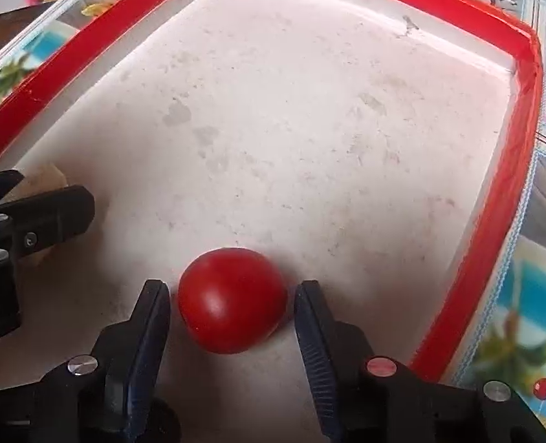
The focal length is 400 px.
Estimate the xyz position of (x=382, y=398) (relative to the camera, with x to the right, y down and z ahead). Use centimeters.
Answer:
(2.3, 3.6, 7.4)

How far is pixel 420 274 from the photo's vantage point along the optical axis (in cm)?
13.2

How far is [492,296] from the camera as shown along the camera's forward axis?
5.04 inches

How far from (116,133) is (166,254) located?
0.220 feet

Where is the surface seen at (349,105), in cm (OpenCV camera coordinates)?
(3.4, -5.0, 16.5)

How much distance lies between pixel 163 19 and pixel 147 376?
197 millimetres

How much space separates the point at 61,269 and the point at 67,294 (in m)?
0.011

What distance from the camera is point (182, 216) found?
14.7 centimetres

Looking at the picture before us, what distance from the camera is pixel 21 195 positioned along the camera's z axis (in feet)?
0.419

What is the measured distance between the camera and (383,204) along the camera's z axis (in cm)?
14.4

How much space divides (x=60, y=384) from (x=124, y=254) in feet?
0.257

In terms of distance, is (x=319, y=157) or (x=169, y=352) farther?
(x=319, y=157)

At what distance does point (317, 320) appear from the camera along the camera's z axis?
0.100 meters

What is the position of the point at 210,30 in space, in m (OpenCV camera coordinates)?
(-0.032, -0.104, 0.197)

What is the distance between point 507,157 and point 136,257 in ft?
0.476

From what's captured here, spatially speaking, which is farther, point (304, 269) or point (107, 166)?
point (107, 166)

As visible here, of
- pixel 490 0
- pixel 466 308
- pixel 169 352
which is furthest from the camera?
pixel 490 0

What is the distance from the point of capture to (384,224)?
14.1 cm

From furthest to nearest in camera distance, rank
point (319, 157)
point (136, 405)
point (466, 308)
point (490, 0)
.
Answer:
point (490, 0)
point (319, 157)
point (466, 308)
point (136, 405)

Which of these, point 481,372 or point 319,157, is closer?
point 481,372

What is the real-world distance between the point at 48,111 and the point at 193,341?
0.136 m

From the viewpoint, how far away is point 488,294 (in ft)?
0.423

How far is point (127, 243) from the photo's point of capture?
0.143 meters
